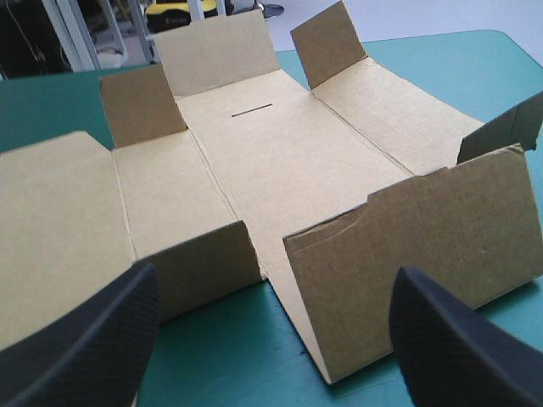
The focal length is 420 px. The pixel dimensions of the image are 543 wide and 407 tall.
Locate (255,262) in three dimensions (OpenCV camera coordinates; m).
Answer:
(-0.011, 0.060, 0.319)

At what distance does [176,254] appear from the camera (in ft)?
0.91

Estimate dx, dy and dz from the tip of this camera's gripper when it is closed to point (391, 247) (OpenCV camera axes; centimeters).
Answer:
(7.4, 0.8, 14.0)

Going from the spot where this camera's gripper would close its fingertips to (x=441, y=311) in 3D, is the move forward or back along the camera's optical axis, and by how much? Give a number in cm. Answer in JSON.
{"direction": "back", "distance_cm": 3.0}

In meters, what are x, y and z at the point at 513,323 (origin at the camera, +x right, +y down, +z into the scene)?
(0.162, 0.093, 0.281)

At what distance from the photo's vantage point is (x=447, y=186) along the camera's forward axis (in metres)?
0.27

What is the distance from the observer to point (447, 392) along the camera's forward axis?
0.09 m

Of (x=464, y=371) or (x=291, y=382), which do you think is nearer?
(x=464, y=371)

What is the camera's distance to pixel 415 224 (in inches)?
10.47

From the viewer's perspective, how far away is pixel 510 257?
0.29 metres

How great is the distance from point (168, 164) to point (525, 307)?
371mm

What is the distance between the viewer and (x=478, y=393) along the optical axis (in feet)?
0.24

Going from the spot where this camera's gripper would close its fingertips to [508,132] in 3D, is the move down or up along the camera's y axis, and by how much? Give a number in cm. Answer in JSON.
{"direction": "up", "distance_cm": 7.3}

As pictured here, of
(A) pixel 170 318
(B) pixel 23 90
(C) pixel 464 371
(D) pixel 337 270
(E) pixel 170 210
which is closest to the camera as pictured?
(C) pixel 464 371

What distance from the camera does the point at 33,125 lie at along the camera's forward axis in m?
0.61

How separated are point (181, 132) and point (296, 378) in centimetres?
35.4

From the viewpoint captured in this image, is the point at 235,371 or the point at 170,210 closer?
the point at 235,371

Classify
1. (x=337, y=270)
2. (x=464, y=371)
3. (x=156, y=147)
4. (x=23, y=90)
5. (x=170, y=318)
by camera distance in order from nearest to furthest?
(x=464, y=371) → (x=337, y=270) → (x=170, y=318) → (x=156, y=147) → (x=23, y=90)

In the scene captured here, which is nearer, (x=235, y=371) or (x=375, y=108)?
(x=235, y=371)

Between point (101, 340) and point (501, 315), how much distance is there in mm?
284

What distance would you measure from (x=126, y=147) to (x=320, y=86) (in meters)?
0.27

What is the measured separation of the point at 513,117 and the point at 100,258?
37.0 cm

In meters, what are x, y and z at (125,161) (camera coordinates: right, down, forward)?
(-0.172, -0.027, 0.503)

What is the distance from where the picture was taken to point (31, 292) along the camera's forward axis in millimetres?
368

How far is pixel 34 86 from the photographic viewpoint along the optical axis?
2.365 ft

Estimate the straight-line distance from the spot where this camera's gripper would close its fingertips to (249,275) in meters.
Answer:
0.21

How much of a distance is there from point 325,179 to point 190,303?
0.615 feet
